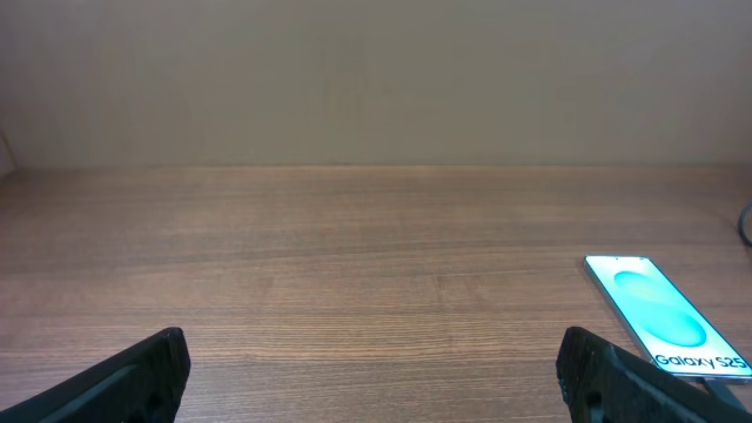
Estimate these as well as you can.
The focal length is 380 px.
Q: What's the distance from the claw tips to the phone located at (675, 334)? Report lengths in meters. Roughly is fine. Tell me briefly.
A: Estimated at 0.34 m.
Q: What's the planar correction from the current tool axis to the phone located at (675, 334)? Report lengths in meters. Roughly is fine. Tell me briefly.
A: Move 0.25 m to the right and 0.16 m down.
